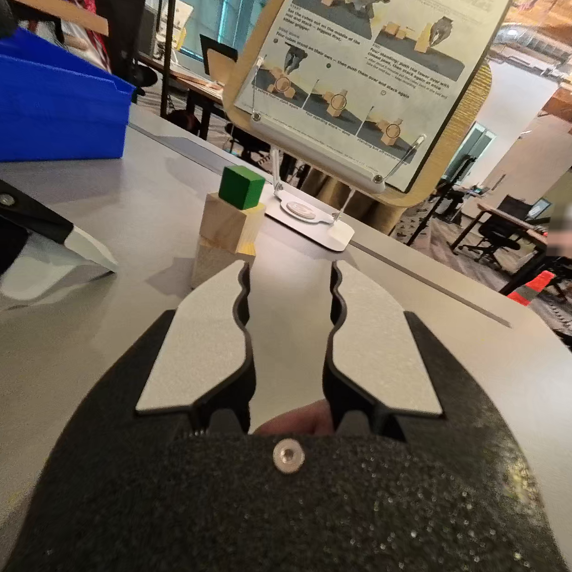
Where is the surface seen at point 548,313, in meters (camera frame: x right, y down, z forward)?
(3.365, 0.353, 3.165)

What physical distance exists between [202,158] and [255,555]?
634 mm

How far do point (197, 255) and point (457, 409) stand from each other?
0.686ft

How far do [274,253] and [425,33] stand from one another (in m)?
0.371

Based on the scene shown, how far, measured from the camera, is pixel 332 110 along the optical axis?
35.4 centimetres

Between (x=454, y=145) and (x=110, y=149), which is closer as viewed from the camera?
(x=454, y=145)

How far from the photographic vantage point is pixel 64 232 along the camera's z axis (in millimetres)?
170

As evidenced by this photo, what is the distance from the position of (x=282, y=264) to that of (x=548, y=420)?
1.179 ft

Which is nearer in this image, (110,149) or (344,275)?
(344,275)

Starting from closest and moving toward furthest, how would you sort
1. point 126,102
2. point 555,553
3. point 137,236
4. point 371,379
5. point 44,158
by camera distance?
point 555,553, point 371,379, point 137,236, point 44,158, point 126,102

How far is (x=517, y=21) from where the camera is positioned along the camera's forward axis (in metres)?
3.605

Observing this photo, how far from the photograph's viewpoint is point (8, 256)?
0.517 feet

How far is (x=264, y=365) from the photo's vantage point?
20.7 centimetres

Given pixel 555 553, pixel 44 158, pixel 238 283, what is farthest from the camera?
pixel 44 158

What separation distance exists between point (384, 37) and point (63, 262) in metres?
0.472

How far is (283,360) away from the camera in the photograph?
0.218 metres

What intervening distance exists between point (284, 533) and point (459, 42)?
1.757 ft

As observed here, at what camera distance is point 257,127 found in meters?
0.359

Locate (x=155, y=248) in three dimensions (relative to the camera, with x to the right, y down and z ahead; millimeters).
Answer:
(-138, -39, 269)

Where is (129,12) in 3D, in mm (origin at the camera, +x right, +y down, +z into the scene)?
(-699, -1220, 1118)

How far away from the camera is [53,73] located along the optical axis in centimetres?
27.0

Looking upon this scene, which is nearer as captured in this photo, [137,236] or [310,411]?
[310,411]

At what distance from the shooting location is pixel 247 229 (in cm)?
22.0
